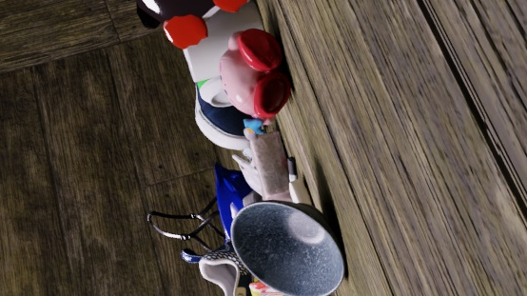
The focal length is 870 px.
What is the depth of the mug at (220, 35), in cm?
109.1
